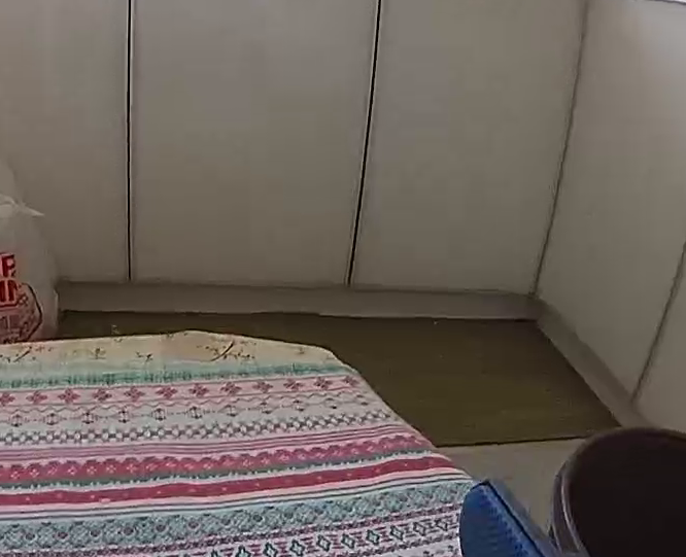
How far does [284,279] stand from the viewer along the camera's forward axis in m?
1.148

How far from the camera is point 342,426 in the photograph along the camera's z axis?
0.515m

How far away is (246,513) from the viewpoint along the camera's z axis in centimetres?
40.7

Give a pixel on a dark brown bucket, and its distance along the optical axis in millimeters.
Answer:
(682, 542), 519 millimeters

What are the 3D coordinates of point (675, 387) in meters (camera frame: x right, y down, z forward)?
(0.504, 0.150, 0.846)

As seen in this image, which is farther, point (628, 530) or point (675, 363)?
point (675, 363)

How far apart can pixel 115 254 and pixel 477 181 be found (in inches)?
26.09

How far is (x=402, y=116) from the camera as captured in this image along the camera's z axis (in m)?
1.063

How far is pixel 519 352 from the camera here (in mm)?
1214

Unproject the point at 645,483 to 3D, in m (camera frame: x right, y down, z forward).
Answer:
(0.290, 0.180, 0.523)

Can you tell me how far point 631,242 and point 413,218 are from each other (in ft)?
1.301

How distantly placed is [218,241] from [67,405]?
629 millimetres

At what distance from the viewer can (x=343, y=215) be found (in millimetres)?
1118

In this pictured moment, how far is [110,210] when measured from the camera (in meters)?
1.014

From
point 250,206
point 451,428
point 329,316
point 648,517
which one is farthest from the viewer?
point 329,316

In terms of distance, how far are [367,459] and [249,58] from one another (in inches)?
27.83

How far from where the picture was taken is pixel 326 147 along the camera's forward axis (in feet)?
3.465

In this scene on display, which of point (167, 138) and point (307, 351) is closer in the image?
point (307, 351)
